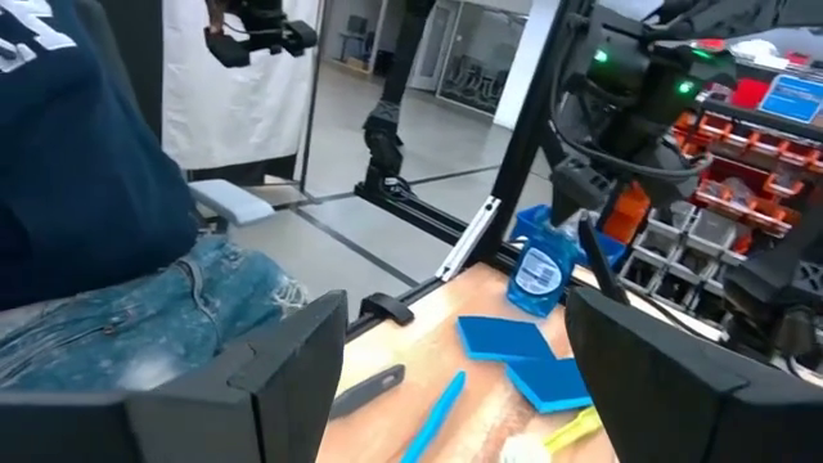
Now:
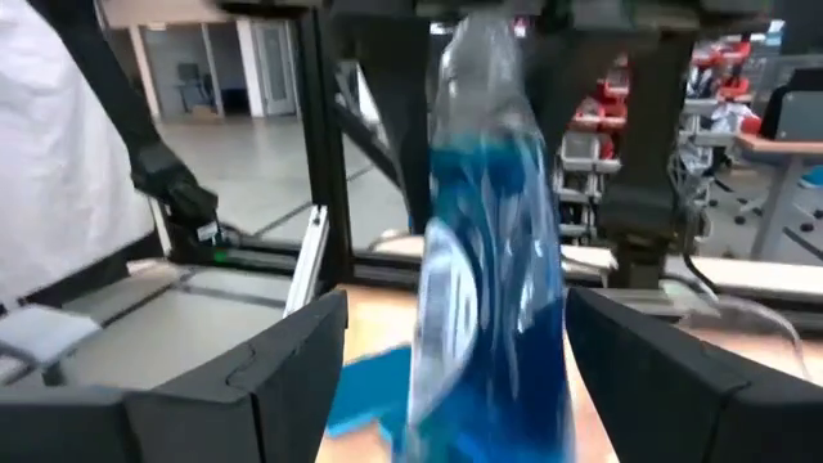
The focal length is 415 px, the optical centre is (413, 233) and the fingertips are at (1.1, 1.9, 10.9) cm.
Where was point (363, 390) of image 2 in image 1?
[494, 340]
